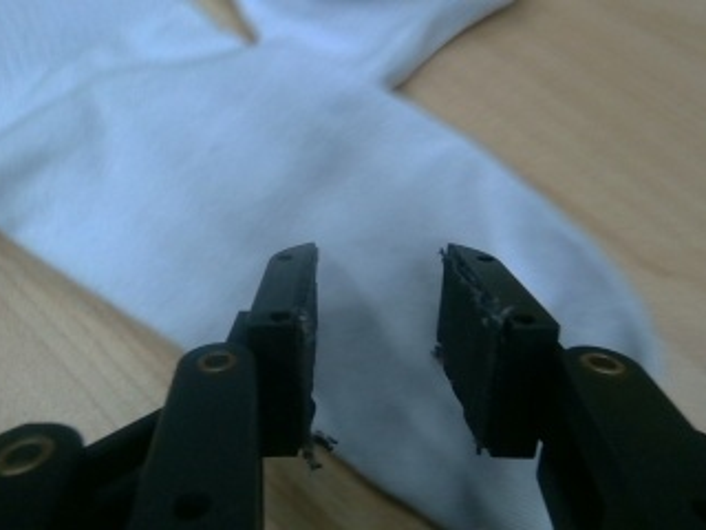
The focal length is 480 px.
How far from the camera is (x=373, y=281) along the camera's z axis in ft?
0.331

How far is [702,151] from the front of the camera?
0.470 ft

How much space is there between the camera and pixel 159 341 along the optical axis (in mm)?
111

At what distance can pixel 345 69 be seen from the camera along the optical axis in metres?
0.131

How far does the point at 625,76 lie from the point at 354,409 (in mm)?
133

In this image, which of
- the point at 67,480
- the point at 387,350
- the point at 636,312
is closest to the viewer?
the point at 67,480

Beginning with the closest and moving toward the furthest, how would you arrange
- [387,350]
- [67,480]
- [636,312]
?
[67,480] → [387,350] → [636,312]

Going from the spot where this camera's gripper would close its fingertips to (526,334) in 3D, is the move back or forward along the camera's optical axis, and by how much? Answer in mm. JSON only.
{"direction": "back", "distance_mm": 42}

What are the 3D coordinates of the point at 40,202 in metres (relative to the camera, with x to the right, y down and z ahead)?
(-0.079, -0.016, 0.118)

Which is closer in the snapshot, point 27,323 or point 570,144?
point 27,323

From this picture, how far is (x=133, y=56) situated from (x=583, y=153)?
0.132 meters

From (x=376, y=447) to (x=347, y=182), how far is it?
0.058 m

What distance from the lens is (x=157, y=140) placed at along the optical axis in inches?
4.37

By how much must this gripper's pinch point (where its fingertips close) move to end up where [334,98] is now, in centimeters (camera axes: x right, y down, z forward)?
(-0.9, -4.7, 0.5)

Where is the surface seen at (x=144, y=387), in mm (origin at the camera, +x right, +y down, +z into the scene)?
(-48, 28, 107)

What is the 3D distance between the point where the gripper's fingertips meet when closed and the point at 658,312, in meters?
0.075

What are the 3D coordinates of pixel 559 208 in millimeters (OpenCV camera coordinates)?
(56, -15, 132)

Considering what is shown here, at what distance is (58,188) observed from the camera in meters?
0.119

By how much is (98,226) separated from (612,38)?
0.534 ft

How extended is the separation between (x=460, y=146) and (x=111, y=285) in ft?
0.297

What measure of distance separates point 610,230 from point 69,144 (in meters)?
0.146

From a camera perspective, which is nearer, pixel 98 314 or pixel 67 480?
pixel 67 480

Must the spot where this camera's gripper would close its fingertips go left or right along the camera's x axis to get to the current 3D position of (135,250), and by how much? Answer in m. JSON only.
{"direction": "left", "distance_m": 0.057}

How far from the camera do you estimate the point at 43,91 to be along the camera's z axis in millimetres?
127

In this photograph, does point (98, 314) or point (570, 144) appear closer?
point (98, 314)

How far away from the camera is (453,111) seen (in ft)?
0.458

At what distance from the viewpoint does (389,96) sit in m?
0.121
